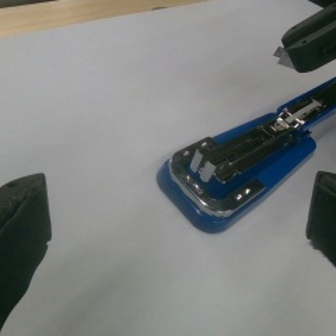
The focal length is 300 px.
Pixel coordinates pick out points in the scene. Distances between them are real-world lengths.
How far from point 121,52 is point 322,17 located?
173mm

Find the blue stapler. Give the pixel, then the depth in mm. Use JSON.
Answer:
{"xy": [243, 164], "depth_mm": 193}

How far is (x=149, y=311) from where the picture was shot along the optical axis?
149 millimetres

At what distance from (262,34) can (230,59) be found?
0.10m

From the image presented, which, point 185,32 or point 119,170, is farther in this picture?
point 185,32

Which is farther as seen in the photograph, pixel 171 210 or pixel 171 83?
pixel 171 83

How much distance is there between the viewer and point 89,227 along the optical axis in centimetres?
17.0

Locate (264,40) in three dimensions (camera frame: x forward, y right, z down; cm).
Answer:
(38.4, 11.8, -15.9)

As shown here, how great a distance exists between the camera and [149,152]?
218mm

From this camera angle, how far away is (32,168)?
7.35 inches

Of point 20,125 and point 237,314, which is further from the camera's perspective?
point 20,125

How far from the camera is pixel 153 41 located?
1.061 feet

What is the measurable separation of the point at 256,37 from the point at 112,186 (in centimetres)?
29.8

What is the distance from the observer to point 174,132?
238mm

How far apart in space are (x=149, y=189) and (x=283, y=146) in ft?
0.33

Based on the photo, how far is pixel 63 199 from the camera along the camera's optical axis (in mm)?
178

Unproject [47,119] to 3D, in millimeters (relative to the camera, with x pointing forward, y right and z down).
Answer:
(216, -89, -35)

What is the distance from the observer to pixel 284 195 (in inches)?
8.67
